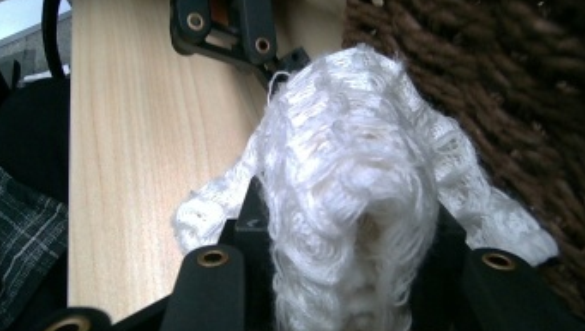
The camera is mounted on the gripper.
pixel (146, 136) range from camera (cm): 16.6
camera-to-white cloth at (345, 172) distance (cm): 6.8
dist the white cloth at (345, 172) to pixel (417, 160) (cm): 1.5
